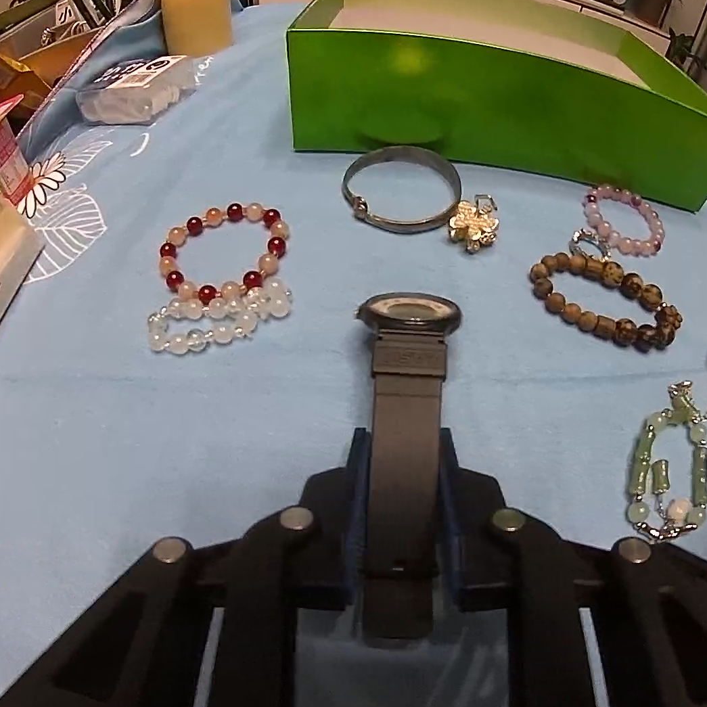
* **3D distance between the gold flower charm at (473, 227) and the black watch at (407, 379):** 3.4 in
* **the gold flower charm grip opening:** 0.9 in
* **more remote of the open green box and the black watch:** the open green box
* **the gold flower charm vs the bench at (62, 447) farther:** the gold flower charm
